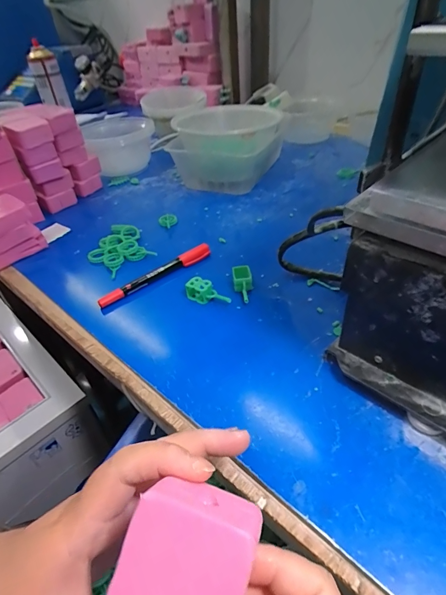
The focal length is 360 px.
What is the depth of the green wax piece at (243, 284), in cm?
35.6
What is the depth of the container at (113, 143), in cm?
62.4
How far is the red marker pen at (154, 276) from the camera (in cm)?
38.5
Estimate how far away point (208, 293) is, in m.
0.343
